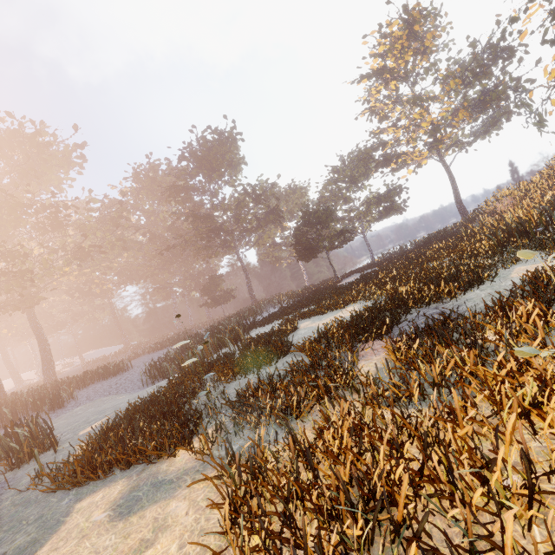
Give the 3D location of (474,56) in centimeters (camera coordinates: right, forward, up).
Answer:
(2424, 3409, 2712)

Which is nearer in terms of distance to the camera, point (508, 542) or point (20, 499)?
point (508, 542)

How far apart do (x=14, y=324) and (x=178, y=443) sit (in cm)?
6150

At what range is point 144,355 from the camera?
38375mm

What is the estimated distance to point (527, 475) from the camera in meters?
1.83

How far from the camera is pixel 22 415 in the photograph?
18.5 m

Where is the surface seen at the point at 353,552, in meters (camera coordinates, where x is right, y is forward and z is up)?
(0.58, 2.12, -2.11)

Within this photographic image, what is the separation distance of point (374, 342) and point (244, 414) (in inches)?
142

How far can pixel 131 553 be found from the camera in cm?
302

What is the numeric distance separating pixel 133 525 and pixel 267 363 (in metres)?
5.07

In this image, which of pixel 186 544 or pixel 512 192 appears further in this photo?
pixel 512 192

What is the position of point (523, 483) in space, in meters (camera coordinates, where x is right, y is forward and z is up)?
(1.80, 2.03, -1.50)

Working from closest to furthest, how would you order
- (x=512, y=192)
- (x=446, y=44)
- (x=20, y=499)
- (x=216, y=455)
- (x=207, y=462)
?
(x=207, y=462) → (x=216, y=455) → (x=20, y=499) → (x=512, y=192) → (x=446, y=44)

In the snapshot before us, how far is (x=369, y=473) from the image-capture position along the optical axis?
2742 millimetres

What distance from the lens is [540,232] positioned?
33.1ft

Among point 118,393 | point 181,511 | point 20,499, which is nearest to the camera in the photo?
point 181,511

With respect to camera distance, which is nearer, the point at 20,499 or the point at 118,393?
the point at 20,499

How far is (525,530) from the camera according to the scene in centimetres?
183

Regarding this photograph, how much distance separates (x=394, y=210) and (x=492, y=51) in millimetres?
22189

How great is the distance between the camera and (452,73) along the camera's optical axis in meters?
34.2

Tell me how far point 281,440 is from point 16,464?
31.4 feet

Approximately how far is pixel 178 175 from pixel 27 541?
40.3m

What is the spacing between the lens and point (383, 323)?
7.21 m
